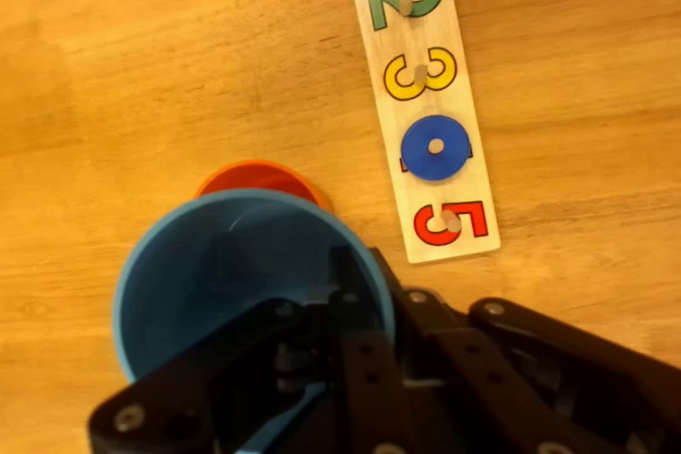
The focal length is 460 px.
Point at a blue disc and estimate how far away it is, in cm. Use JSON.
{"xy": [420, 155], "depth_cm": 27.3}
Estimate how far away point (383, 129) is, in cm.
28.6
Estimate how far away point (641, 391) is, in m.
0.092
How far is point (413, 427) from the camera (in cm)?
7.3
